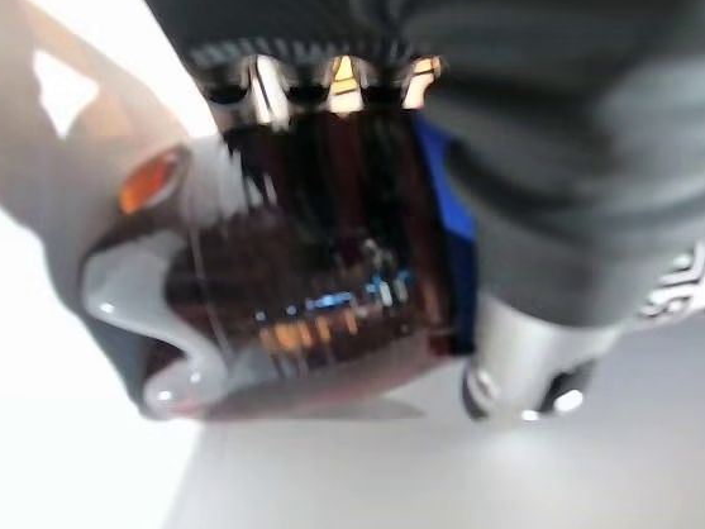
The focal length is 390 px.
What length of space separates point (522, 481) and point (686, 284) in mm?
83

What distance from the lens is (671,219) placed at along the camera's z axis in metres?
0.051

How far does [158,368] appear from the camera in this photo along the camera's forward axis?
10.2 cm

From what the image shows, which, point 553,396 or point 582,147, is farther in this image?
point 553,396

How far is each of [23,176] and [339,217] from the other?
0.088 m

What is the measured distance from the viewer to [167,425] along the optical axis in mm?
139

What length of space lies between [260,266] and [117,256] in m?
0.035

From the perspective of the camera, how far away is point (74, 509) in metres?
0.105

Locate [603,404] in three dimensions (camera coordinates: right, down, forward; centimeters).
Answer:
(9.4, 5.3, 14.4)

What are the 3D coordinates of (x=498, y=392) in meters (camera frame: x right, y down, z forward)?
(0.031, 0.028, 0.083)

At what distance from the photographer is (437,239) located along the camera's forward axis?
93 millimetres

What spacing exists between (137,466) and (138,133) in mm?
117

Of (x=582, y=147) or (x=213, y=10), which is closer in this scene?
(x=582, y=147)

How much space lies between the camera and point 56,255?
116mm

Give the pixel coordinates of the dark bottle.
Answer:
(311,251)

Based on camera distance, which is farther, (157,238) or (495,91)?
(157,238)

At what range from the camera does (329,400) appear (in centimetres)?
10.5

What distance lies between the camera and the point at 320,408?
0.107m
